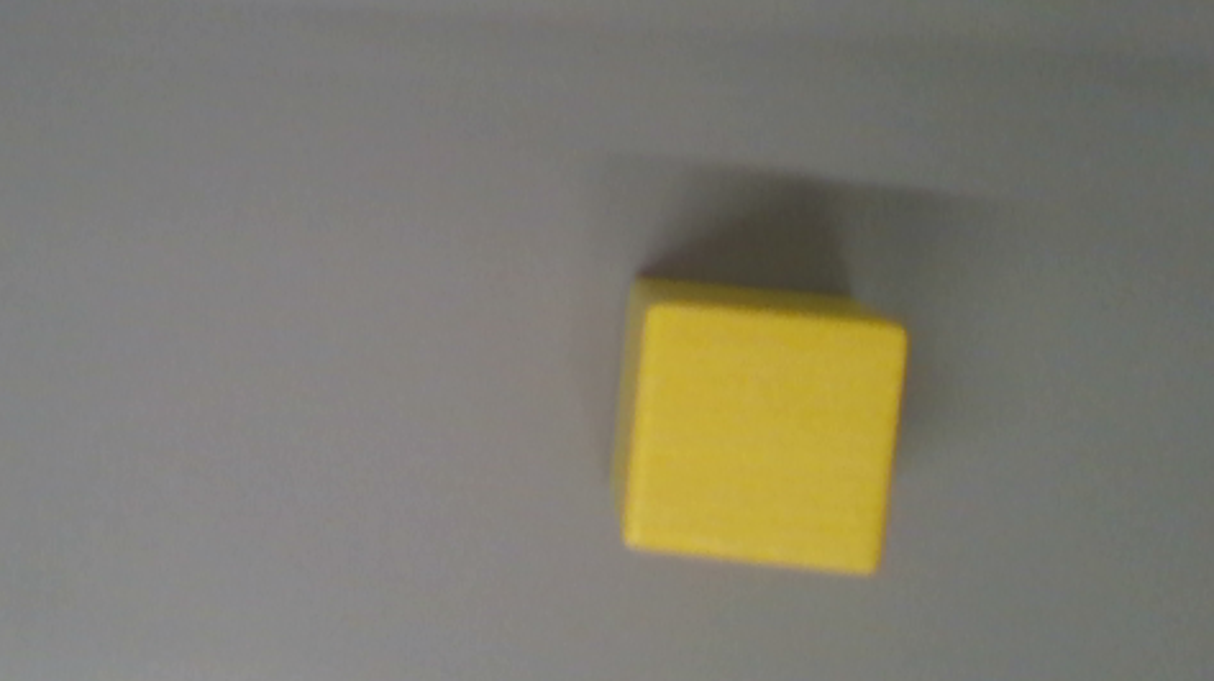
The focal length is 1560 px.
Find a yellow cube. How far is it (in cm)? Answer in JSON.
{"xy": [759, 395], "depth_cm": 26.8}
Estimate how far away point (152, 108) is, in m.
0.308
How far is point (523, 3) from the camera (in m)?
0.302
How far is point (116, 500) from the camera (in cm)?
31.8
